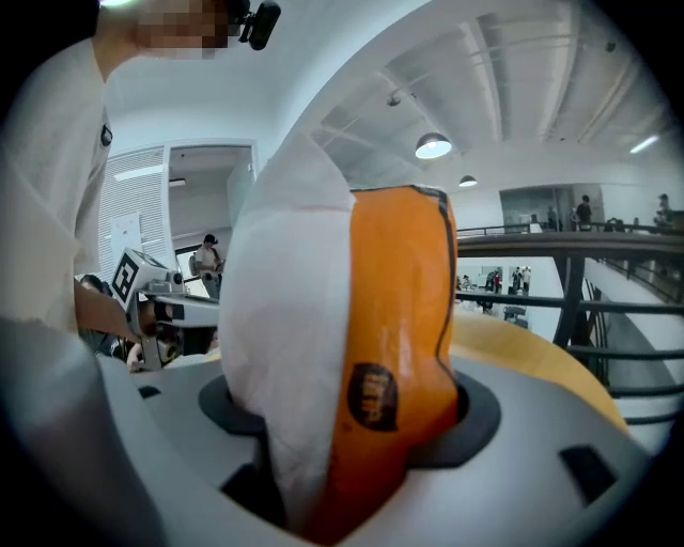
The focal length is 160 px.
[request] does the spot at x=408, y=145 sit closer to the lens than the spot at x=456, y=196 does
A. Yes
B. No
[reply] A.
[request] How far away from the viewer does the spot at x=472, y=224 sit?
A. 6.98 meters
B. 11.79 meters
C. 19.91 meters
D. 4.13 meters
[reply] D.
[request] In this picture, how far from the camera is the spot at x=433, y=161?
A. 8.13 meters
B. 4.21 meters
C. 30.31 meters
D. 15.70 meters
[reply] B.
[request] What's the as-the-crow-flies distance from the spot at x=433, y=161 to the spot at x=472, y=224?
A. 3.65 meters
B. 2.38 meters
[reply] B.
[request] Range to the spot at x=473, y=217?
A. 7.20 meters
B. 4.05 meters
[reply] B.
[request] Give me the depth of the spot at x=433, y=172.
A. 4.38 meters
B. 2.61 meters
[reply] A.
[request] Along the viewing direction, how far away is the spot at x=398, y=161?
A. 19.48 meters
B. 6.81 meters
C. 11.52 meters
D. 4.03 meters
[reply] D.
